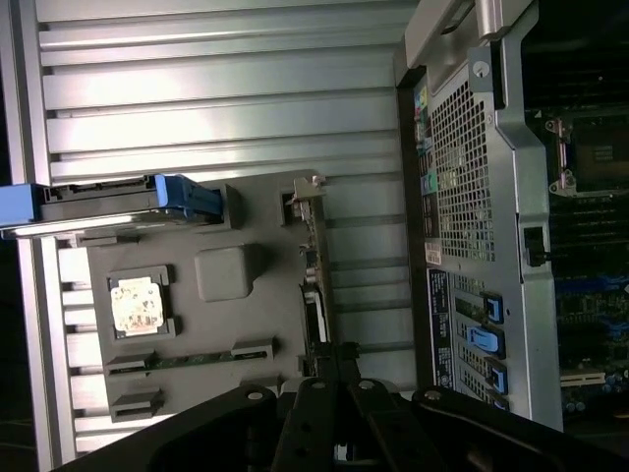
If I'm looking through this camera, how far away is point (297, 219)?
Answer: Depth: 13.2 inches.
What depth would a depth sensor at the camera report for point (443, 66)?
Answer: It's 10.8 inches away.
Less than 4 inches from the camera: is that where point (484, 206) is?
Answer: no
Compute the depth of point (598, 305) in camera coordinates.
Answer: Maybe 13.6 inches.
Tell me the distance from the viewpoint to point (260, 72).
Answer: Roughly 13.9 inches.
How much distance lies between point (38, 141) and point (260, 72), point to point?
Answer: About 8.4 inches.
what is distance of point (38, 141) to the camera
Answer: It's about 13.9 inches away.
